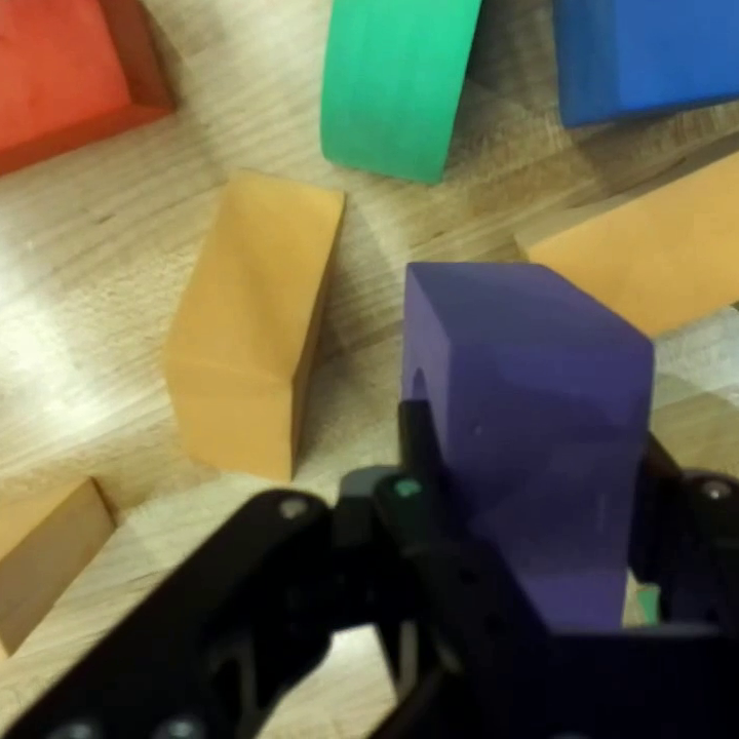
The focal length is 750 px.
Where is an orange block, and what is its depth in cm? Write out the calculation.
Position in the image: (690, 231)
Endpoints: (658, 178), (715, 311)
Apparent size = √((715 - 658)² + (311 - 178)²) = 145 px
True size ≈ 4.0 cm
Distance from the camera = focal length × true size / apparent size = 750 × 4.0 / 145 = 20.7 cm
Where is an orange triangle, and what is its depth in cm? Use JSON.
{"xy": [247, 328], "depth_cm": 21.8}
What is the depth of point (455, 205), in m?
0.245
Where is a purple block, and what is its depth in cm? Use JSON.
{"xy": [546, 359], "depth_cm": 13.5}
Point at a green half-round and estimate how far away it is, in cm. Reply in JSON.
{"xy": [398, 87], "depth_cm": 20.5}
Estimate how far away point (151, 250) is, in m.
0.255
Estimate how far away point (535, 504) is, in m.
0.142
